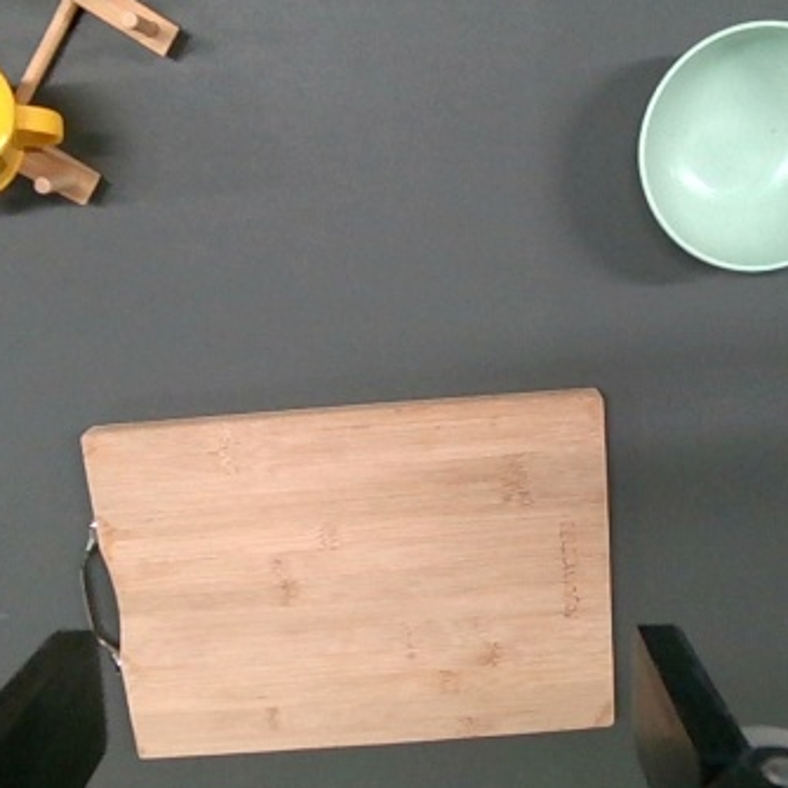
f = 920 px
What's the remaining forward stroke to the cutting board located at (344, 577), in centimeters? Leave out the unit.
42.1

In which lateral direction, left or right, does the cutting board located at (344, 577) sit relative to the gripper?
left

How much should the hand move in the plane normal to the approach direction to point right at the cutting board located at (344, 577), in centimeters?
4.5 left / 12.9 down

